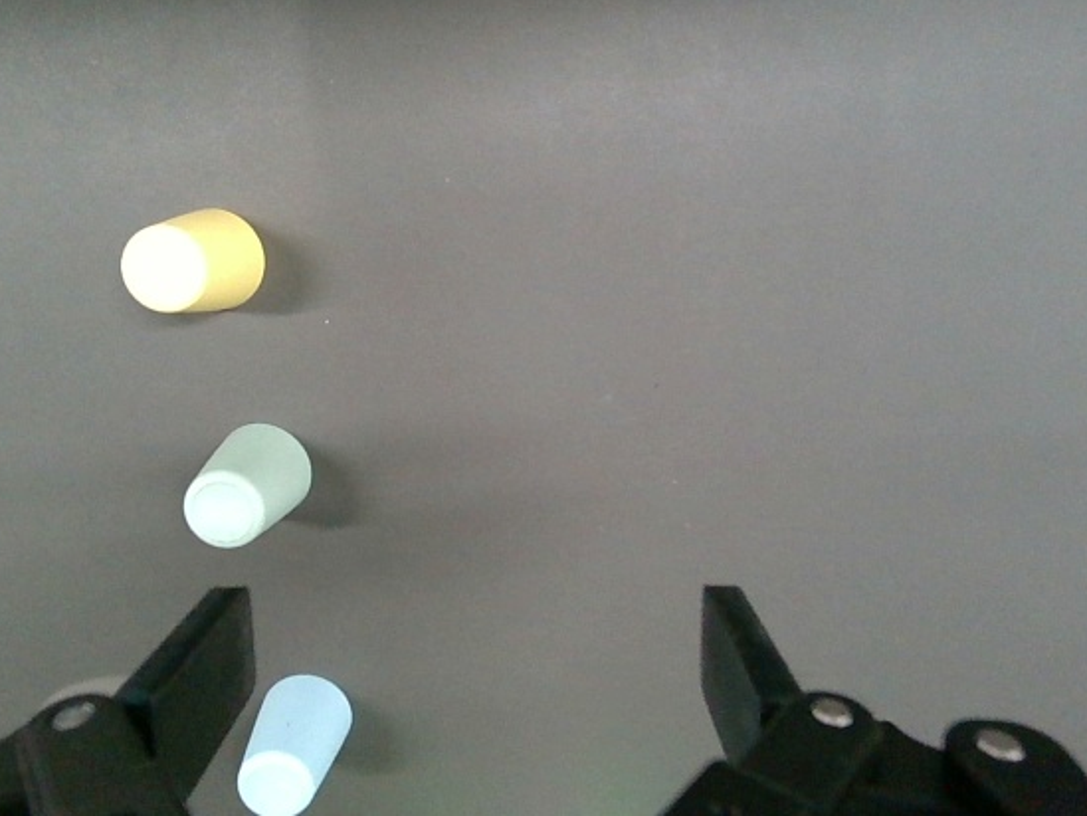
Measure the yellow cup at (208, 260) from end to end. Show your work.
True size ≈ 9.9 cm
Opposite edges: (125, 286), (259, 245)
Apparent size = √((259 − 125)² + (286 − 245)²) = 140 px
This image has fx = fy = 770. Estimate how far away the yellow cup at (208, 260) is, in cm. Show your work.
Distance from the camera = focal length × true size ÷ apparent size = 770 × 9.9 ÷ 140 = 54.5 cm
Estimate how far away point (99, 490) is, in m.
0.609
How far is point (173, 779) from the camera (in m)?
0.121
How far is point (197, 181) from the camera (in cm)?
56.5
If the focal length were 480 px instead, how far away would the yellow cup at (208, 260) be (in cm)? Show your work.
Distance from the camera = focal length × true size ÷ apparent size = 480 × 9.9 ÷ 140 = 33.9 cm
